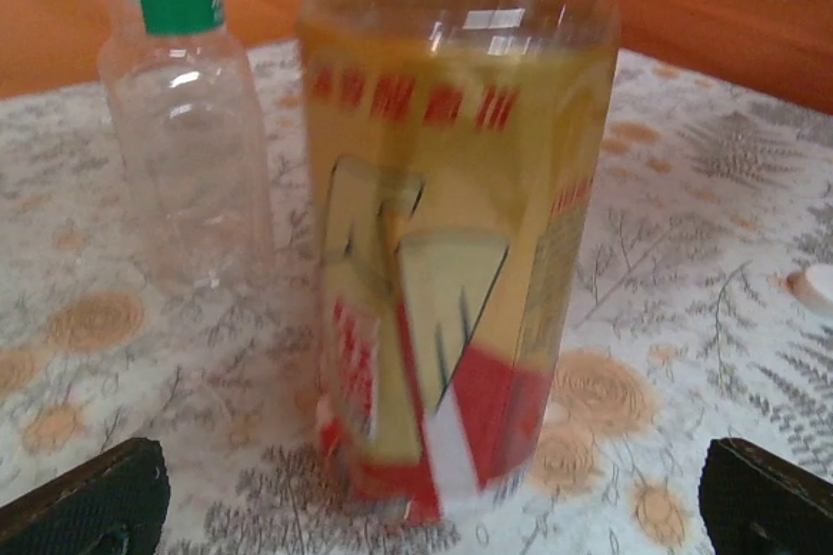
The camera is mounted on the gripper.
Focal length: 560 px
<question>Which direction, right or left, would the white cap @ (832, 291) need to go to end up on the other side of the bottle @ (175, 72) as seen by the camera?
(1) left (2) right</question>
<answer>1</answer>
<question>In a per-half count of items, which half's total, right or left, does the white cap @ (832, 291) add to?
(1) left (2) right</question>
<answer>2</answer>
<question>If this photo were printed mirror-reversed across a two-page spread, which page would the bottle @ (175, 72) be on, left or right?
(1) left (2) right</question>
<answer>2</answer>
